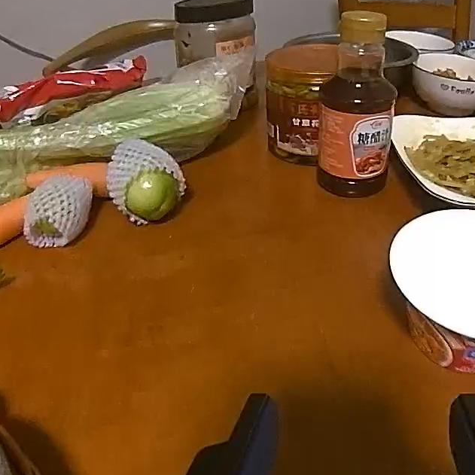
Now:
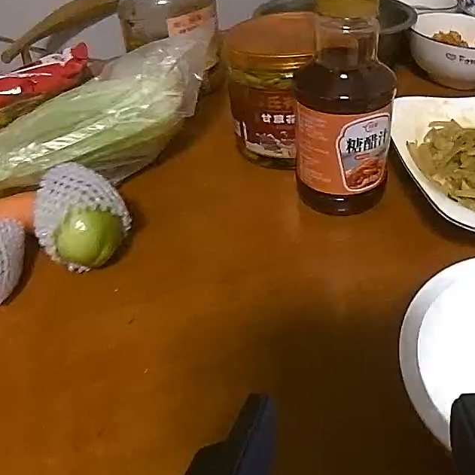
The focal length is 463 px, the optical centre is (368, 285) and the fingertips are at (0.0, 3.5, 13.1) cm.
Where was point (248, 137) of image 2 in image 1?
[279, 138]
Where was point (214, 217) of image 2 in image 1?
[250, 194]
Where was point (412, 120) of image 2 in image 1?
[410, 132]
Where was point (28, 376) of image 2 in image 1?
[89, 293]
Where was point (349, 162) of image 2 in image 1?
[359, 151]
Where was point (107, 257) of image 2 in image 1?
[165, 211]
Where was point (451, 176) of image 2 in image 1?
[438, 172]
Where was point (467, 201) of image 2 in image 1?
[449, 188]
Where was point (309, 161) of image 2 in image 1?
[327, 150]
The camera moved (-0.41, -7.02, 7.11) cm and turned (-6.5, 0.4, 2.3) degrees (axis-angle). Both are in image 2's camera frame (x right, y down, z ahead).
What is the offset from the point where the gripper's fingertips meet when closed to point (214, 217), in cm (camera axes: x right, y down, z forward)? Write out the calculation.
Same point in image 1: (250, 194)
Lens distortion: small
Corrected for the turn = (250, 194) rotated by (6.5, -0.4, -2.3) degrees = (238, 143)
Shift in y = 143 − 217 = -74 px
Pixels from centre = 143 − 285 = -142 px
Depth = (focal length × move down − pixels from centre × move ahead) ÷ shift = (463 × (-7.02) − (-142) × 7.11) ÷ (-74) = (-3250.26 − (-1009.62)) ÷ (-74) = -2240.64 ÷ (-74) = 30.3 cm
Right of the camera ≈ -10.5 cm
Down from the camera ≈ -4.7 cm
From the fingertips = (right, down, depth) − fingertips = (-10.5, -4.7, 30.3) − (0.0, 3.5, 13.1) = (-10.5, -8.2, 17.2) cm
Would closing now pinch that exact spot? no
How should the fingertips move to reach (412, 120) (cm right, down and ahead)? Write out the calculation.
Same point in image 1: (410, 132)
Lens distortion: small
Corrected for the turn = (410, 132) rotated by (6.5, -0.4, -2.3) degrees = (401, 70)
Shift in y = 70 − 120 = -50 px
Pixels from centre = 70 − 285 = -215 px
Depth = (focal length × move down − pixels from centre × move ahead) ÷ shift = (463 × (-7.02) − (-215) × 7.11) ÷ (-50) = (-3250.26 − (-1528.65)) ÷ (-50) = -1721.61 ÷ (-50) = 34.4 cm
Right of the camera ≈ 3.5 cm
Down from the camera ≈ -12.9 cm
From the fingertips = (right, down, depth) − fingertips = (3.5, -12.9, 34.4) − (0.0, 3.5, 13.1) = (3.5, -16.4, 21.3) cm
Would closing now pinch that exact spot? no
